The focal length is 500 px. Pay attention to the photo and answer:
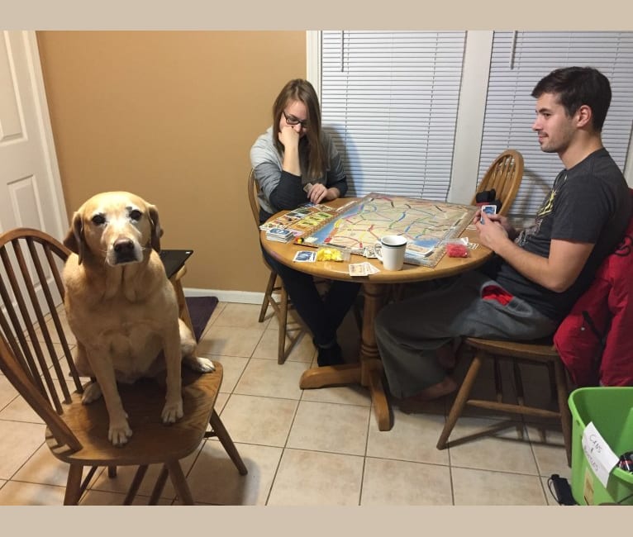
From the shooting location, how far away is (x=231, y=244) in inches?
116

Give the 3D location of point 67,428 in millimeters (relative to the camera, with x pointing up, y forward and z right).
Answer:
(-401, 1261, -625)

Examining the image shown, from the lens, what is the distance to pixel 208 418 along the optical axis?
1.41m

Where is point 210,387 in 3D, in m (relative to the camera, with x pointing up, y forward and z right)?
(-0.36, 1.53, -0.32)

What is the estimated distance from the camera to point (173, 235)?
117 inches

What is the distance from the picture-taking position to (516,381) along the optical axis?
2066 millimetres

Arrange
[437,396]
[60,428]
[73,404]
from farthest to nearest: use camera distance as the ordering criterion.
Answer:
[437,396] > [73,404] > [60,428]

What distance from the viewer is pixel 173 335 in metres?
1.38

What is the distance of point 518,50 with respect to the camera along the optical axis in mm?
2303

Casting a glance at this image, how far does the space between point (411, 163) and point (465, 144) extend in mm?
278

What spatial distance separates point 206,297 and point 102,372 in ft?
5.79

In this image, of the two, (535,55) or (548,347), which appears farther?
(535,55)

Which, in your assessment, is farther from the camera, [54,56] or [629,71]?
[54,56]

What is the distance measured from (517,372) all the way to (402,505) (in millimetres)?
775

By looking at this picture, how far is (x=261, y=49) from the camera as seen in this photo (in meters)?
2.52

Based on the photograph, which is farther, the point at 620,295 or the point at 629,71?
the point at 629,71

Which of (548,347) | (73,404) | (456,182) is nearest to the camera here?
(73,404)

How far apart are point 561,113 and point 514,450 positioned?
1226 millimetres

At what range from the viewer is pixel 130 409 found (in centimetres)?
144

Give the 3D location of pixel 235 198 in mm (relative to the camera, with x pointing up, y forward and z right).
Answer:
(393, 2830, -454)

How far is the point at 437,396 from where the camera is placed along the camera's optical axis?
214 cm

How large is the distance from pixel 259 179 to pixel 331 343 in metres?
0.84

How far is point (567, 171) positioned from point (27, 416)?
229cm
